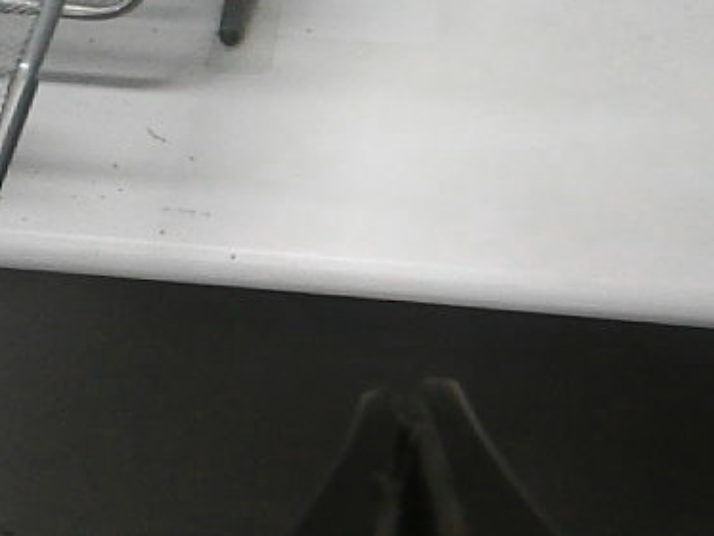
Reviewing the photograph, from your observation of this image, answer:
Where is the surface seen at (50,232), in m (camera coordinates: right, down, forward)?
(-0.126, -0.015, 0.398)

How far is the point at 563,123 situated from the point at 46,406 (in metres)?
0.757

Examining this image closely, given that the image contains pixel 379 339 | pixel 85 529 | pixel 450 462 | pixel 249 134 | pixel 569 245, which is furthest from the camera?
pixel 85 529

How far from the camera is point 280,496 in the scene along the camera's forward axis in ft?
3.370

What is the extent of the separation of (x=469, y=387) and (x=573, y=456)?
146 millimetres

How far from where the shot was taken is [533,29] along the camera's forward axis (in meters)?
0.435

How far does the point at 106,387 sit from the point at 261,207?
0.634 metres

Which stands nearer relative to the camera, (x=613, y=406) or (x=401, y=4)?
(x=401, y=4)

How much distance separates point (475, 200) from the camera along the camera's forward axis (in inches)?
15.55

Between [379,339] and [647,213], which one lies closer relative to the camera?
[647,213]

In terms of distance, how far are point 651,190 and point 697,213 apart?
2.1cm

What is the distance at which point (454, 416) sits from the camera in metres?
0.103

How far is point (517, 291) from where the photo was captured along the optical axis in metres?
0.376

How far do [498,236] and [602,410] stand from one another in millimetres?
596

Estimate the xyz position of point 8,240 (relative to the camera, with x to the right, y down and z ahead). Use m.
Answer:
(-0.143, -0.012, 0.399)

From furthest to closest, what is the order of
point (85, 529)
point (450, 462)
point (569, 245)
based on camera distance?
point (85, 529) → point (569, 245) → point (450, 462)

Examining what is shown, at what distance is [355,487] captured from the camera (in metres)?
0.089

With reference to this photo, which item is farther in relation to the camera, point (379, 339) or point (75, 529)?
point (75, 529)

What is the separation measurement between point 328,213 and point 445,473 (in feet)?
1.013

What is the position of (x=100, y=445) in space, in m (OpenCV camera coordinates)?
(-0.272, 0.187, 1.040)

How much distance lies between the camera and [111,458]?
1052 millimetres

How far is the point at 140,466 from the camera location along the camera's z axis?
1032 millimetres

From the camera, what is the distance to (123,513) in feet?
3.376
